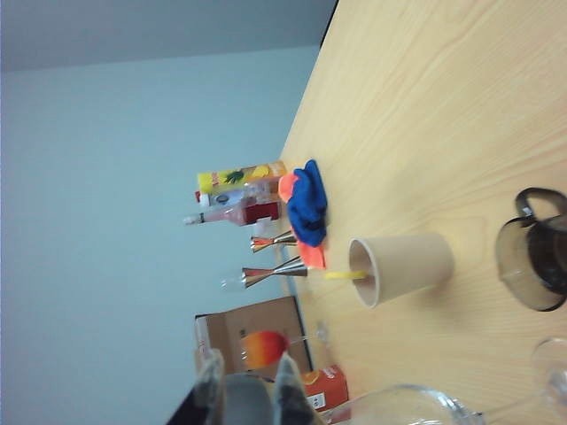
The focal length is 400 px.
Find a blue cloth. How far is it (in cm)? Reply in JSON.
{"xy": [307, 201], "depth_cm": 78.7}
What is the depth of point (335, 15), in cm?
61.7
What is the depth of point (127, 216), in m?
2.025
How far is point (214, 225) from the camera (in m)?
2.125
